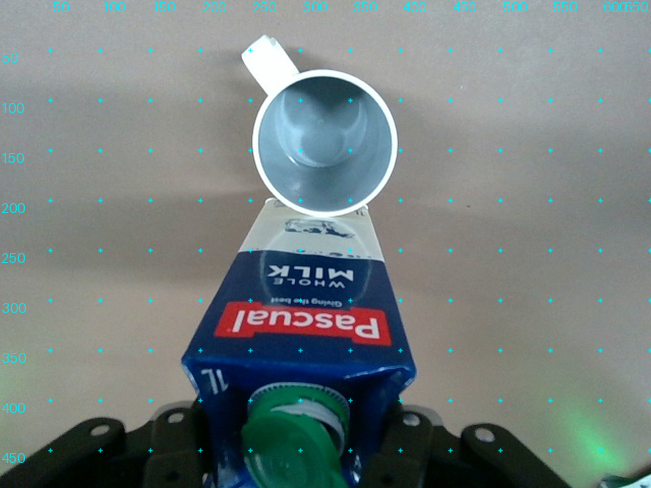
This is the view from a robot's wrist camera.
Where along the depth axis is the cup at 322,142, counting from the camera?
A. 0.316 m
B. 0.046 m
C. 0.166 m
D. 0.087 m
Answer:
A
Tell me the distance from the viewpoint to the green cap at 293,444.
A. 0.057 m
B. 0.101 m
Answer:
B
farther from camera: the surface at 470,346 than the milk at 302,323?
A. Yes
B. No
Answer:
A
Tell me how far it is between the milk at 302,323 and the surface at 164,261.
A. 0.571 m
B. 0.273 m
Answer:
B
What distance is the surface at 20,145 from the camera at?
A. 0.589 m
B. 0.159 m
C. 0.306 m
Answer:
C
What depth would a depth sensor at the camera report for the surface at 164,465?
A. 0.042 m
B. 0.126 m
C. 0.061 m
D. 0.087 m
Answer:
D
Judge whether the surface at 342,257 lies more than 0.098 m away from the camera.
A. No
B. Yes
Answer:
B
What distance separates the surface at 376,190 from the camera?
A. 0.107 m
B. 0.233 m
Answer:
B
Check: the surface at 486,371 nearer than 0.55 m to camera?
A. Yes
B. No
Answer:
A
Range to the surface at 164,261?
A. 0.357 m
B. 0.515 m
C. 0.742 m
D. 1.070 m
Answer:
A
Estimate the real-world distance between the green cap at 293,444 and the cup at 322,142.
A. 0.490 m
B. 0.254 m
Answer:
B
